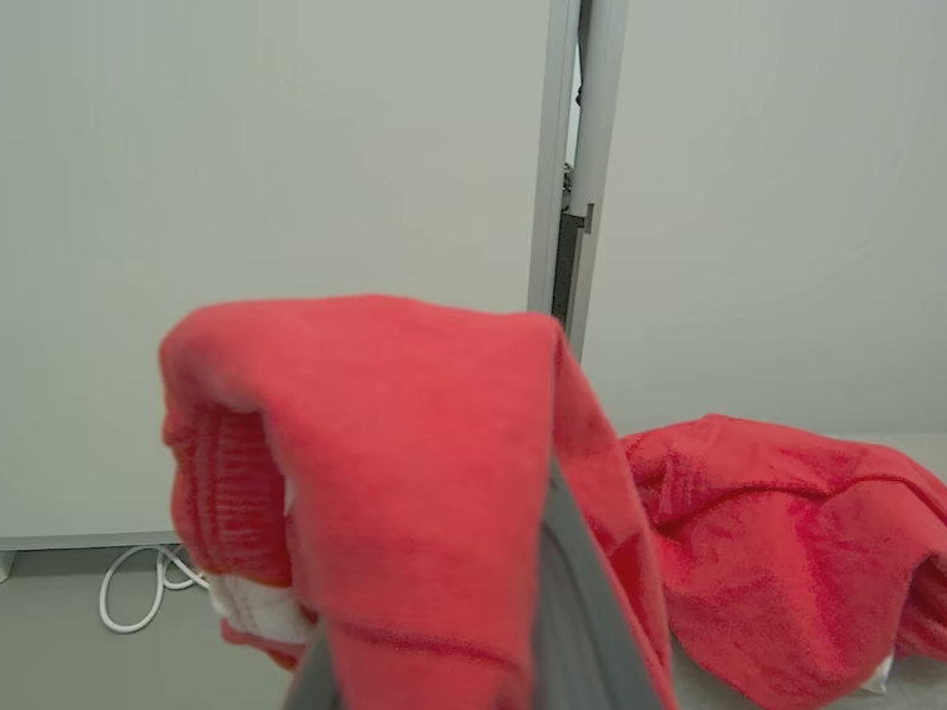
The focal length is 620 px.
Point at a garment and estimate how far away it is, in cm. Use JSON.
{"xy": [832, 569], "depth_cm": 24.9}
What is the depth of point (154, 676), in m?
0.68
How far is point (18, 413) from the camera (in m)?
0.69
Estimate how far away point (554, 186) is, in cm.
67.5
